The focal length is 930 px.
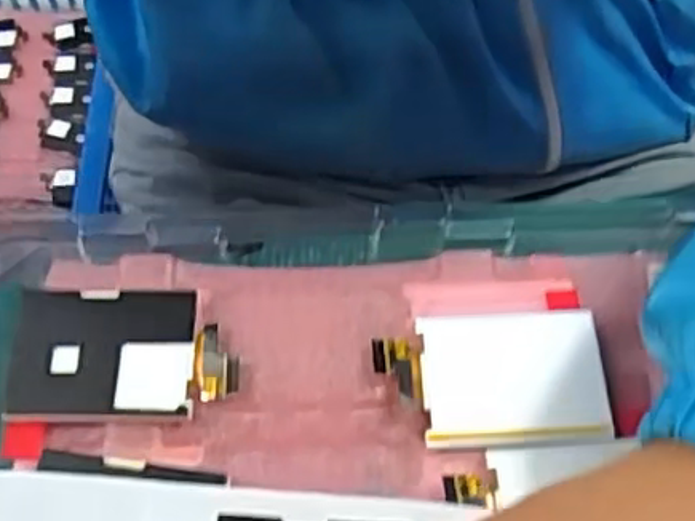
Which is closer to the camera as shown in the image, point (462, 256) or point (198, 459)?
point (198, 459)

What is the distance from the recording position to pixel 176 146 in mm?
510

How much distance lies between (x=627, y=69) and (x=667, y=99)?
0.135 ft

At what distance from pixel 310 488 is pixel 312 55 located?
0.815 feet

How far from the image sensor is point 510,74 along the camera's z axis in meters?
0.44

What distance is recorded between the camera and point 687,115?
0.52m

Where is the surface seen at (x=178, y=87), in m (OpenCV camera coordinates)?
(-0.082, -0.084, 0.453)

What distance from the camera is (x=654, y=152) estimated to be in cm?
51.7

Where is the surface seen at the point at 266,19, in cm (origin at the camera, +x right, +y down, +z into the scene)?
(-3.6, -10.7, 41.6)

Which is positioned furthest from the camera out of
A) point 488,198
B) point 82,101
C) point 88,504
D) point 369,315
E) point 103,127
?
point 82,101

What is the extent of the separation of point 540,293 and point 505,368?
0.092 ft

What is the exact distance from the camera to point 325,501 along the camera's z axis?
0.22 m

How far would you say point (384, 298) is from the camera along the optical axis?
0.846 ft

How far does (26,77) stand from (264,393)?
73.2 centimetres

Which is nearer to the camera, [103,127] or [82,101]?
[103,127]

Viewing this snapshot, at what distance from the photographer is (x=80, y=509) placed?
221 millimetres

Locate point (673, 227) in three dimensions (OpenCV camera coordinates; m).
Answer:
(0.095, -0.010, 0.272)

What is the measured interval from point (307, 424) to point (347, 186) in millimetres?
269

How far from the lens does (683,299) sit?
197mm

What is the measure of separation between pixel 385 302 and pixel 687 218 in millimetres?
92

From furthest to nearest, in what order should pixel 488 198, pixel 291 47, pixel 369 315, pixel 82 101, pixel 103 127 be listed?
pixel 82 101
pixel 103 127
pixel 488 198
pixel 291 47
pixel 369 315

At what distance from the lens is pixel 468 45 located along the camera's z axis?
16.95 inches

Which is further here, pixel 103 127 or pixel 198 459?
pixel 103 127
